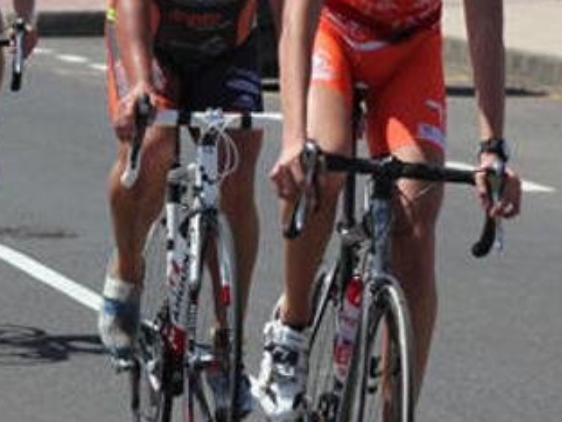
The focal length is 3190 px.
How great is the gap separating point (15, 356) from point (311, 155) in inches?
151

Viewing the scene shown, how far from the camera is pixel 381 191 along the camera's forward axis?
6919 mm

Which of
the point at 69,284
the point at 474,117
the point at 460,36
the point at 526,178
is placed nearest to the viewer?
the point at 69,284

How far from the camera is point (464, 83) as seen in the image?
2221 centimetres

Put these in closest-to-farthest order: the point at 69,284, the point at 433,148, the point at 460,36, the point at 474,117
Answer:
the point at 433,148
the point at 69,284
the point at 474,117
the point at 460,36

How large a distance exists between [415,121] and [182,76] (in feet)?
4.33

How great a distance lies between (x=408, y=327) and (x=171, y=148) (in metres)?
2.18

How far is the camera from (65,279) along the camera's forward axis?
12.3 meters

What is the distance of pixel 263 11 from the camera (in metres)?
22.8

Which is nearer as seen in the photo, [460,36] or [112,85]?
[112,85]

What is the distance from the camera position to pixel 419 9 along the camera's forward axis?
7.63 meters

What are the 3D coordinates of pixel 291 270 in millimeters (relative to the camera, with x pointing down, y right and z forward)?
(142, 26, 7658)

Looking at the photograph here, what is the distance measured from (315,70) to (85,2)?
2033 cm

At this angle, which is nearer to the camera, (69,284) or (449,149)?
(69,284)

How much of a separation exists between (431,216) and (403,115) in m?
0.39

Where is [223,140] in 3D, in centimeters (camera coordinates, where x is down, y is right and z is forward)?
(-18, -15, 814)

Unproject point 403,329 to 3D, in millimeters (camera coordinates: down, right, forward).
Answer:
(247, 254, 6634)

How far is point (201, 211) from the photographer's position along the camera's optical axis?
790 cm

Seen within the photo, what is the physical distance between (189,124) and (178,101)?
2.00ft

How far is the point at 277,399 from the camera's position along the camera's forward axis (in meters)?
7.46

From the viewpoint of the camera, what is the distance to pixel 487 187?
22.1 ft

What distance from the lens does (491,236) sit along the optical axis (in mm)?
6844

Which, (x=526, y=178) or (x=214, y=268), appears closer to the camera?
(x=214, y=268)
